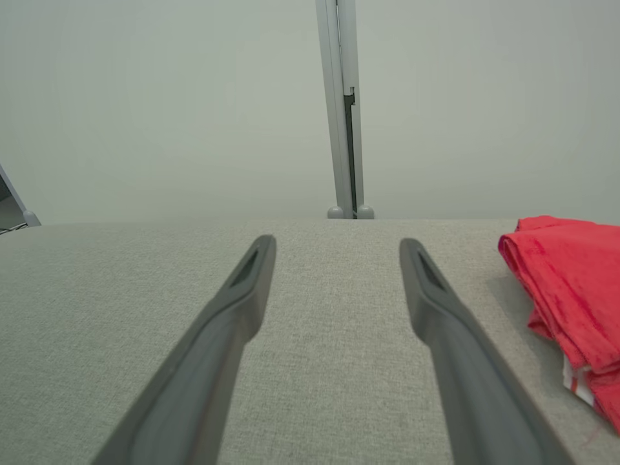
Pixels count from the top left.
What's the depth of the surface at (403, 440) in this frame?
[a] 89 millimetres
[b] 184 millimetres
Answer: [b]
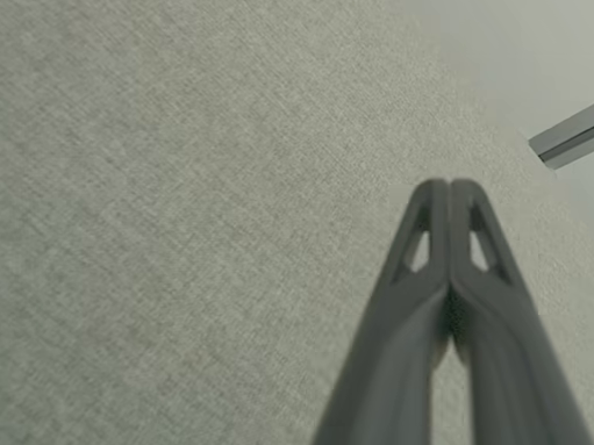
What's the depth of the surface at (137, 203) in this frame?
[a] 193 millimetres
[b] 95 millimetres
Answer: [a]
